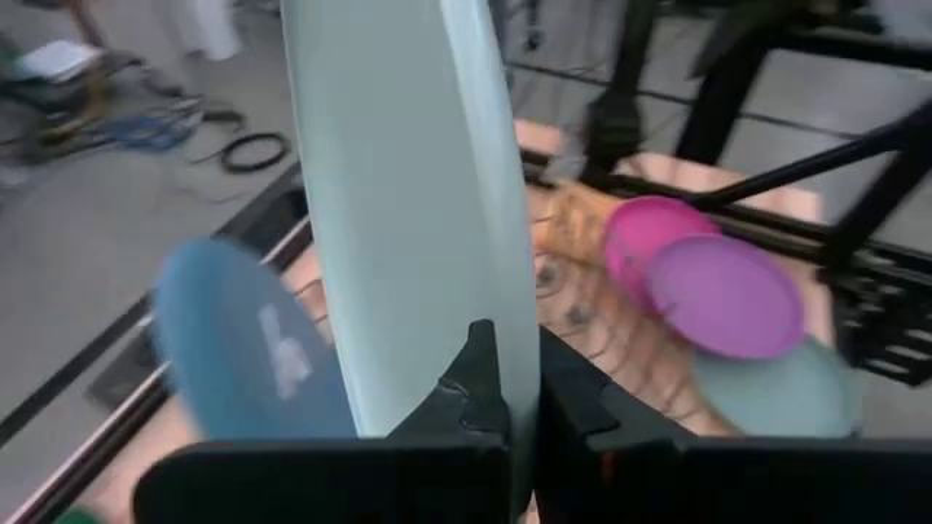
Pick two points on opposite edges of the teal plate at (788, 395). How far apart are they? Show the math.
Real size ~ 19.1 cm
Edge pixels: (698, 387), (857, 387)
Size in pixels = 857 - 698 = 159 px
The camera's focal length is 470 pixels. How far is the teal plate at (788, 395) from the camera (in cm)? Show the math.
Depth = focal length * real size / size in pixels = 470 * 19.1 / 159 = 56.5 cm
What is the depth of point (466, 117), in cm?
7.0
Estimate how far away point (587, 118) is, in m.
0.721
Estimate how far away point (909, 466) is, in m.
0.035
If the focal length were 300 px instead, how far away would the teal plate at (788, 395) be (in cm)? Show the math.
Depth = focal length * real size / size in pixels = 300 * 19.1 / 159 = 36.0 cm
